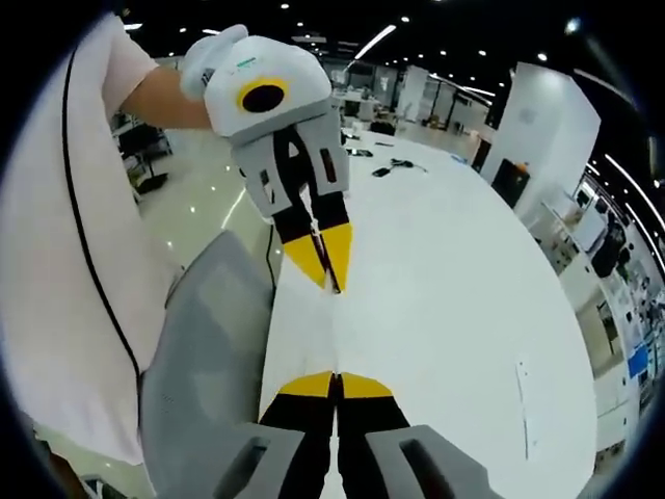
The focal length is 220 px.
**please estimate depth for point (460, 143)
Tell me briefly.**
Close to 4.197 m.

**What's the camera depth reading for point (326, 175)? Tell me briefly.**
Roughly 0.142 m from the viewpoint.

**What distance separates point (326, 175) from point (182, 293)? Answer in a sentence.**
I get 0.257 m.

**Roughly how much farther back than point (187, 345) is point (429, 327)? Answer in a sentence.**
It's 0.183 m deeper.

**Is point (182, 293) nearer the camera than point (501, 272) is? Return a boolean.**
True

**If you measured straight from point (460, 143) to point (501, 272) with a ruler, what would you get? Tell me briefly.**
Roughly 5.488 m in a straight line.

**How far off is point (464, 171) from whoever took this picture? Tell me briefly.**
Close to 1.195 m.

